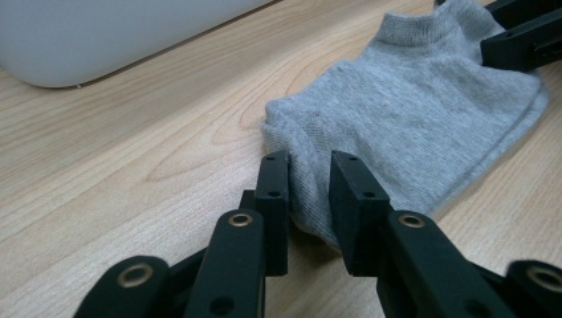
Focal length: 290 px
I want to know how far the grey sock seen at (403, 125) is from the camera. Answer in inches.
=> 4.7 inches
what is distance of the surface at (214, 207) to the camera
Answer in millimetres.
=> 112 millimetres
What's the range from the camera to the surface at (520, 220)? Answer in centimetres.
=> 11.7 centimetres
